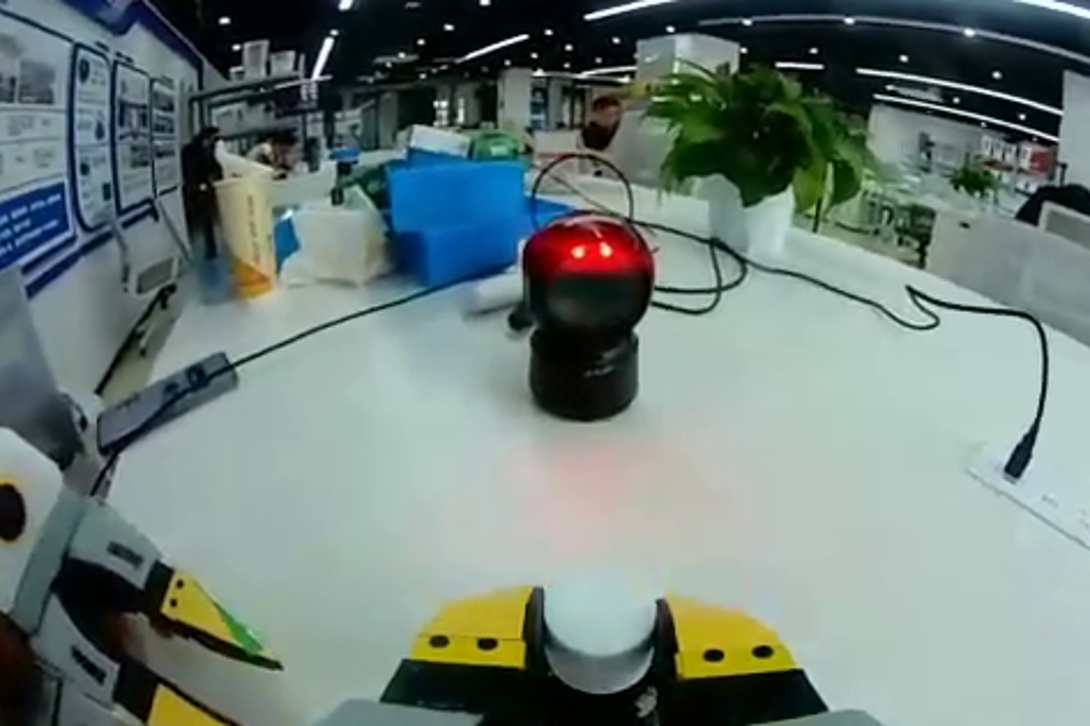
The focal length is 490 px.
| distance camera to the red-lit barcode scanner (cm) | 31.0 |
| gripper opening for the red-lit barcode scanner (cm) | 7.5 |
| longest side of the red-lit barcode scanner (cm) | 13.9 |
| Euclidean the white table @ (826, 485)–the white-capped medicine bottle @ (600, 678) (cm) | 24.5 |
